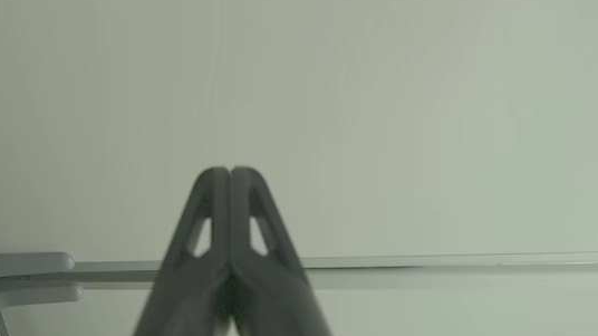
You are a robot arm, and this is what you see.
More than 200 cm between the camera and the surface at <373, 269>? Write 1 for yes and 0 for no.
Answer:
0
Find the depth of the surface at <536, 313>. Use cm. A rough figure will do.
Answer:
About 103 cm from the camera.
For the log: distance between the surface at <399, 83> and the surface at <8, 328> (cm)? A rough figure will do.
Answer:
Straight line: 86 cm.
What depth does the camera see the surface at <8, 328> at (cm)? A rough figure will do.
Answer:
Roughly 102 cm.
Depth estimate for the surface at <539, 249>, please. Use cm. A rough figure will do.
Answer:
About 96 cm.
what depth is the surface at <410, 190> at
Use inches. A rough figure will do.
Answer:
Roughly 34 in.
